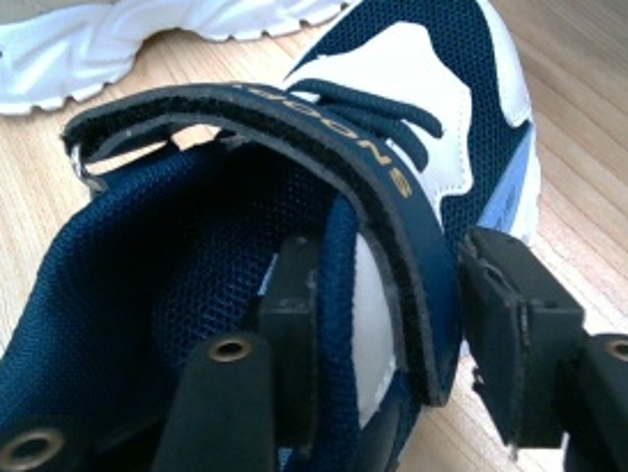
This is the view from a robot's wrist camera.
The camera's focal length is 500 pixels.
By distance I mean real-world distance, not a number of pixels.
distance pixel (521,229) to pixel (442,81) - 0.04 m
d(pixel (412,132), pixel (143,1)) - 0.15 m
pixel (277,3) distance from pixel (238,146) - 0.14 m
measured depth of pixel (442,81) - 0.13 m
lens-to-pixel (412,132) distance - 0.12 m
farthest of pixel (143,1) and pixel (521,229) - Pixel (143,1)
